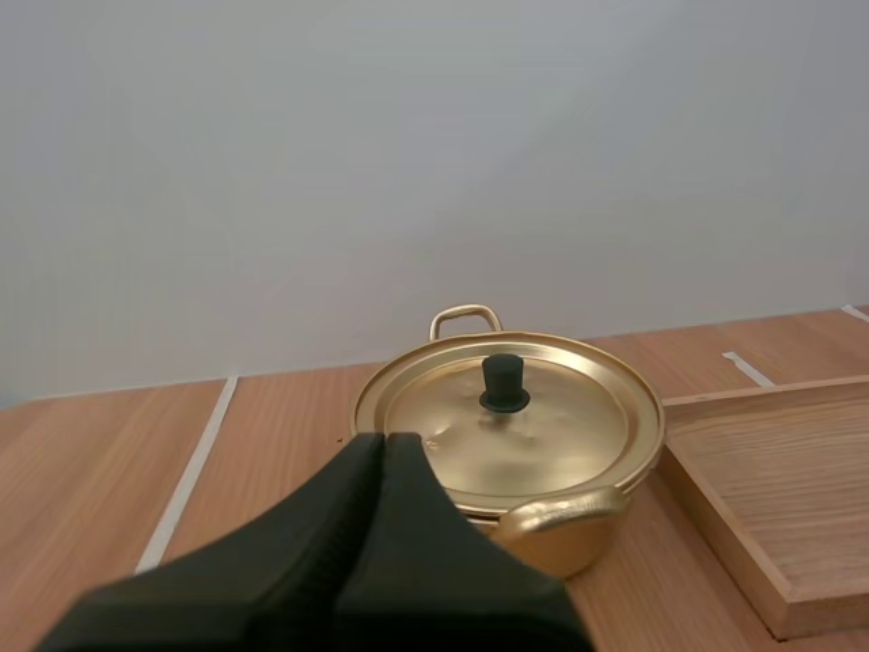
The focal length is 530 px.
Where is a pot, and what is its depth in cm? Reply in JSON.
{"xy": [543, 522], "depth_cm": 19.7}
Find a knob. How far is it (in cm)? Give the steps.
Pixel: (503, 385)
Endpoints: (505, 353), (505, 413)
Apparent span = 413 - 353 = 60 px
Real span: about 3.2 cm
Distance = focal length * real span / apparent span = 530 * 3.2 / 60 = 28.3 cm
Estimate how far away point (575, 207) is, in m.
0.457
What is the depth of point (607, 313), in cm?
50.5
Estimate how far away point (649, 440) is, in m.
0.259
